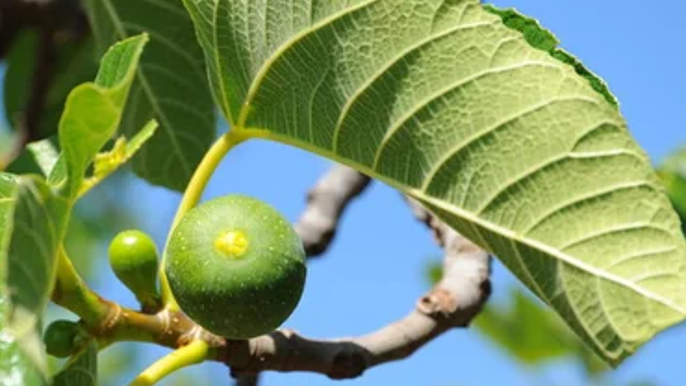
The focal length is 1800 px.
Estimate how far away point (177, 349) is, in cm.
43.7
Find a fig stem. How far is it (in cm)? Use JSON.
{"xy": [195, 197], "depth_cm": 45.0}
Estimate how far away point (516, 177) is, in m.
0.42
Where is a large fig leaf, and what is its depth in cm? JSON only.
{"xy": [444, 110], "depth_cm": 41.9}
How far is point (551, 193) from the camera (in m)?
0.41
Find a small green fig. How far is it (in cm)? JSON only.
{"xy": [236, 266], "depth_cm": 40.4}
